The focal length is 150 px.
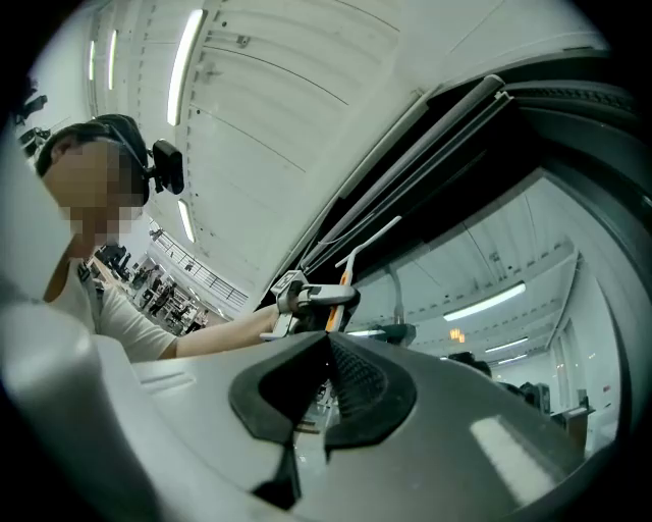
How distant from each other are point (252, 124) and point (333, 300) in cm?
183.4

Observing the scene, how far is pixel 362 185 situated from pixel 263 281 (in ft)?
7.84

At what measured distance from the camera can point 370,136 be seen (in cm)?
81.0

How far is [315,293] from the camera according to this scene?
0.28 meters

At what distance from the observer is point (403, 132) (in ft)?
2.28

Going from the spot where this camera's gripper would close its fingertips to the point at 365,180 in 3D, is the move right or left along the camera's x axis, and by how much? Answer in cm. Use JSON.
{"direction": "right", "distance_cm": 28.7}

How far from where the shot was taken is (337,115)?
97.8 centimetres

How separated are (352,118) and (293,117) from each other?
0.59 meters

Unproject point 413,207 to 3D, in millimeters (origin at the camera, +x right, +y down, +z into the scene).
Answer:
(206, -115, 323)

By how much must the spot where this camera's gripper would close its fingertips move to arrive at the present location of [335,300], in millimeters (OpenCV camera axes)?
(24, 22, 149)

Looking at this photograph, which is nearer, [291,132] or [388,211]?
[388,211]

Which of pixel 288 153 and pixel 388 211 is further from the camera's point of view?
pixel 288 153

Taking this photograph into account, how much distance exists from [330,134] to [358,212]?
113.6 centimetres

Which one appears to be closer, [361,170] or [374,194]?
[374,194]

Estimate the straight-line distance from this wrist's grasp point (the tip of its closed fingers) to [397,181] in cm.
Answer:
35.3

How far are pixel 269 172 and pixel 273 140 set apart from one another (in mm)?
362

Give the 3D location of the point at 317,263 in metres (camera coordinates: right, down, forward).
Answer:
(-0.031, 0.028, 0.578)

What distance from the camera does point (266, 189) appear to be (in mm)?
1688

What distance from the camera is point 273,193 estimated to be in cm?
169.8

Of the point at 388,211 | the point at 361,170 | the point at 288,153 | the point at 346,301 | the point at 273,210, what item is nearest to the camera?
the point at 346,301

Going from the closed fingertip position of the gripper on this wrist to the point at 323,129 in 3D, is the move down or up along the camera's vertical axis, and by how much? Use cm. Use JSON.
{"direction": "up", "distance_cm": 112.8}

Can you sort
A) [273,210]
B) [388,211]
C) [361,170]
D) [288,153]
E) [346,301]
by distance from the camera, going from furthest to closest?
[273,210] > [288,153] > [361,170] > [388,211] > [346,301]

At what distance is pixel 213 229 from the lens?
2.64 meters

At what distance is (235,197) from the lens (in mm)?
1905

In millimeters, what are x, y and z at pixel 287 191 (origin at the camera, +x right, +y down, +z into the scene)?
(-424, -732, 1625)

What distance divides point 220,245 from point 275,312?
3453 millimetres

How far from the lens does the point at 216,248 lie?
3.12m
